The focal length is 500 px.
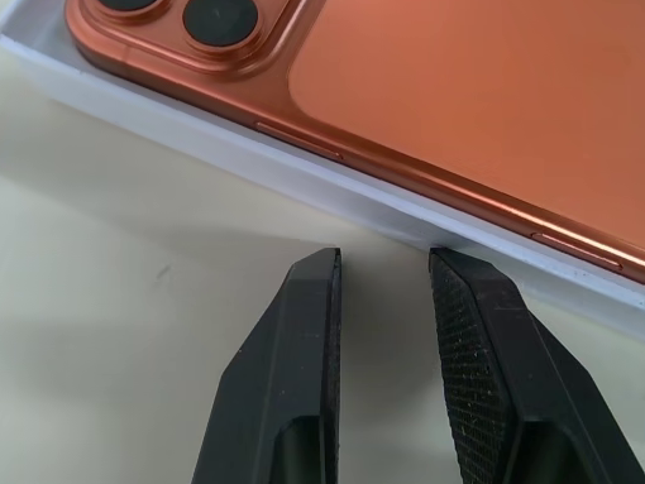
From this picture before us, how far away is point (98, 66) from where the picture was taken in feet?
0.308

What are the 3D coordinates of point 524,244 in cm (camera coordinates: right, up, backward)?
(3.5, 0.0, -8.6)

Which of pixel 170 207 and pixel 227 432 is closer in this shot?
pixel 227 432

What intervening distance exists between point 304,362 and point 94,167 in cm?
7.0

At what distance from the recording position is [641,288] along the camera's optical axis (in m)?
0.084

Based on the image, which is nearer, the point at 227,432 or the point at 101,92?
the point at 227,432

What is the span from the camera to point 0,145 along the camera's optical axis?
0.106 m

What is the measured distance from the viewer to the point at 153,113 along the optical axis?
0.095 meters

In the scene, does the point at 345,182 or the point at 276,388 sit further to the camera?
the point at 345,182

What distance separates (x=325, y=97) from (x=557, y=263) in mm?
50

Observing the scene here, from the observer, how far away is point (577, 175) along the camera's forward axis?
8.5 cm

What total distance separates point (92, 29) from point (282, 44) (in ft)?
0.113

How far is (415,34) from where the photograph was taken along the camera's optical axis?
0.297 ft

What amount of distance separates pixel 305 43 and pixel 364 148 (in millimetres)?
23

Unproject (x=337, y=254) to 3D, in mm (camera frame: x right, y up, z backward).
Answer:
(3, -2, -91)

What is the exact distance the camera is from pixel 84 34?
0.089m

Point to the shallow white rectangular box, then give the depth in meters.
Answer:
(353, 195), 0.090 meters

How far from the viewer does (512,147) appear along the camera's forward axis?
8.6cm
